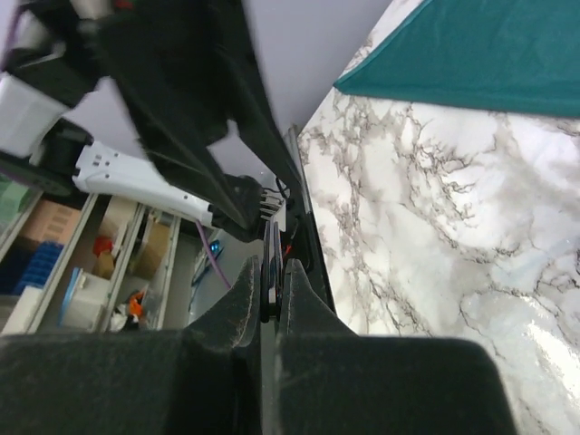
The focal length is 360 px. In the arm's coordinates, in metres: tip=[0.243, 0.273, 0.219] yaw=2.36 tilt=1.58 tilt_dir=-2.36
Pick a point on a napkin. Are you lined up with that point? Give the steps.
Napkin: at (479, 54)
Spot straight below the gripper: (534, 359)
Error right in the image ≈ 0.080 m (measured in the arm's xy plane; from this camera angle, the point appears left of the landing spot)
Error up in the image ≈ 0.294 m
Image right, in the arm's axes = (cos(yaw), sin(yaw)) = (cos(2.36), sin(2.36)) = (-0.710, 0.704)
Image up, in the arm's axes = (-sin(yaw), cos(yaw)) = (-0.704, -0.710)
Move = error right × image right + error up × image up = 0.080 × (-0.710, 0.704) + 0.294 × (-0.704, -0.710) = (-0.264, -0.152) m
Target = tip + move = (0.243, 0.273) + (-0.264, -0.152) = (-0.021, 0.121) m
Length of the move = √((-0.264)² + (-0.152)²) = 0.305 m
Lined up (within 0.02 m)? 0.305 ≥ 0.02, so no
